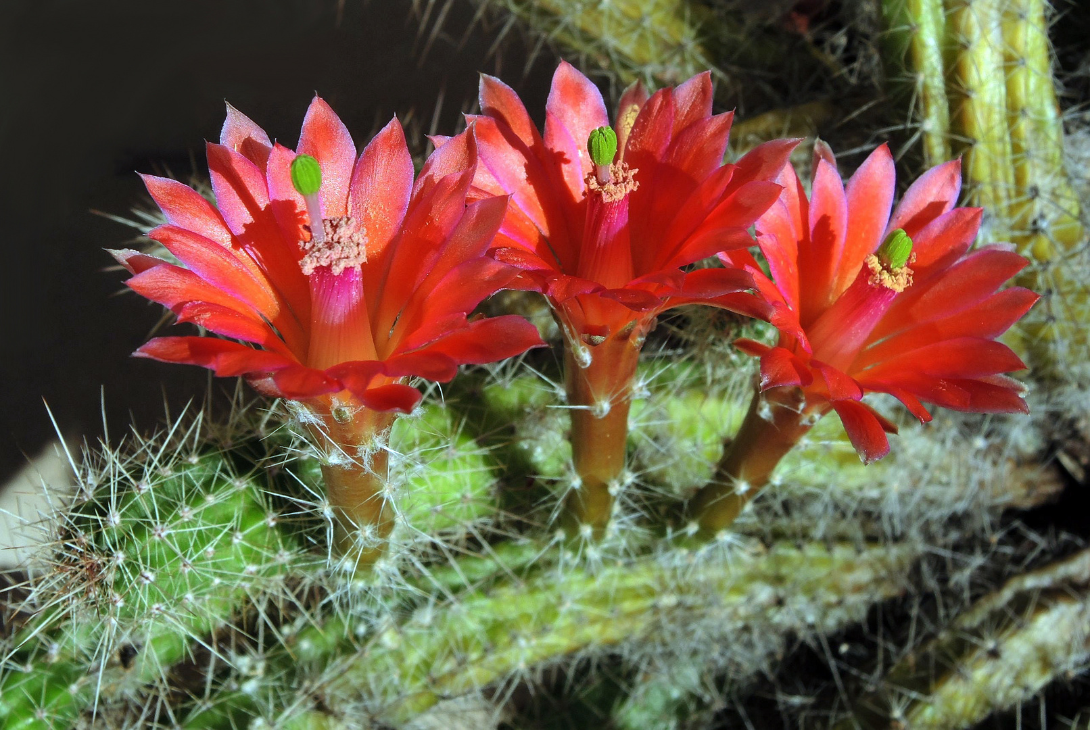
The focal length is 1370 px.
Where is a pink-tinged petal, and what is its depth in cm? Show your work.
Location: (957, 324)
Endpoints: (857, 365), (1038, 297)
Size in pixels = sqrt((1038 - 857)^2 + (365 - 297)^2) = 193 px
Physical size ≈ 2.8 cm
Depth = focal length * physical size / size in pixels = 1370 * 2.8 / 193 = 19.9 cm
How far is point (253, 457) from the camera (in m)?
0.24
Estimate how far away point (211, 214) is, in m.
0.19
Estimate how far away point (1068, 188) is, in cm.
27.3
